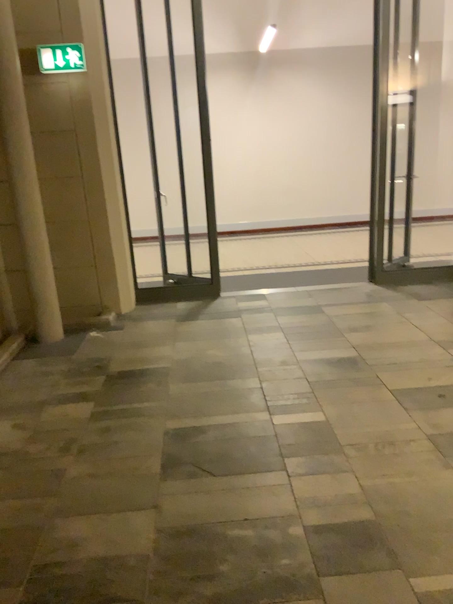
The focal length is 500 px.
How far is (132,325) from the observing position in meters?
4.43

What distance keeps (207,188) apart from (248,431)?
2859 millimetres

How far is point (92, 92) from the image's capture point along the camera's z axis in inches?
169

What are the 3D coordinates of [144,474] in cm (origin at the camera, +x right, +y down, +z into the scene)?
(-39, 85, 238)

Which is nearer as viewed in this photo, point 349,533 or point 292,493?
point 349,533

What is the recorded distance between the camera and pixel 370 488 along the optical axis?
2186mm

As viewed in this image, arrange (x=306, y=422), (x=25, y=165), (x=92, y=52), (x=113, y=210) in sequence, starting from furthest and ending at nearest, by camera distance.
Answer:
(x=113, y=210), (x=92, y=52), (x=25, y=165), (x=306, y=422)

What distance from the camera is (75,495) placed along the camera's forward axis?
225 cm

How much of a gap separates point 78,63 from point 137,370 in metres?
2.59

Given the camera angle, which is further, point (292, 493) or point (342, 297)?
point (342, 297)

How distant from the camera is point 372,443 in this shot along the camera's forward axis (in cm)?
250

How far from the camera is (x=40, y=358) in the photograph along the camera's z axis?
3822 mm

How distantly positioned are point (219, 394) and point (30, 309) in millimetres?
2332

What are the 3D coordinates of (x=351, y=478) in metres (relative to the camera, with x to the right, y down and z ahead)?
(0.57, 0.82, 2.25)

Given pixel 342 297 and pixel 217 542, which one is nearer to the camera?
pixel 217 542

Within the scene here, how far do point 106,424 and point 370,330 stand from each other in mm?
2174

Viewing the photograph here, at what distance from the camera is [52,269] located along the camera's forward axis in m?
4.63

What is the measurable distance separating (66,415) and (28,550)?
3.48 ft

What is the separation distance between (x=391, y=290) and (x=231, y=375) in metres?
2.28

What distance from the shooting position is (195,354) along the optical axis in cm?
375

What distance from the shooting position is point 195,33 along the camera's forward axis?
4516 millimetres

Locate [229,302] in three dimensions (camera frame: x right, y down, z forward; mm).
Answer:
(32, 64, 4852)

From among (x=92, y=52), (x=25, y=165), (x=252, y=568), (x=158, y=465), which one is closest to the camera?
(x=252, y=568)
